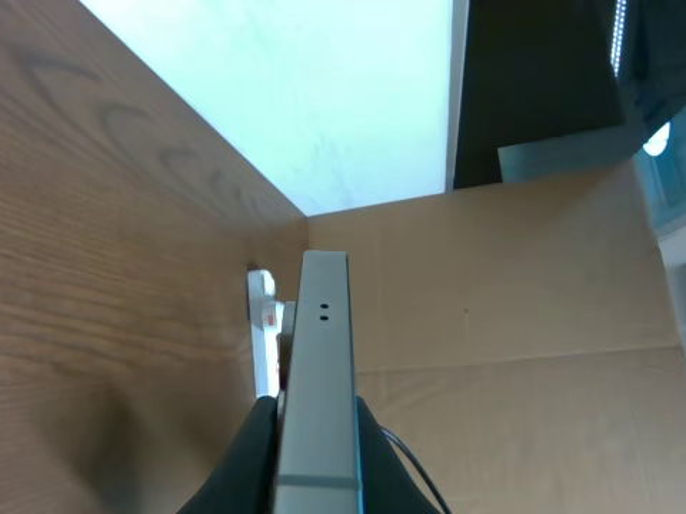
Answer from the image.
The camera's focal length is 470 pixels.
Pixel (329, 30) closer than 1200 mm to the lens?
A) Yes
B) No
A
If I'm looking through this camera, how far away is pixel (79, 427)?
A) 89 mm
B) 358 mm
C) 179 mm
B
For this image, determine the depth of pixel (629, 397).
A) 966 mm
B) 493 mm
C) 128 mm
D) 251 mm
A
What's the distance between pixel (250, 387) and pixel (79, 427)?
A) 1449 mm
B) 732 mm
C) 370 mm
C
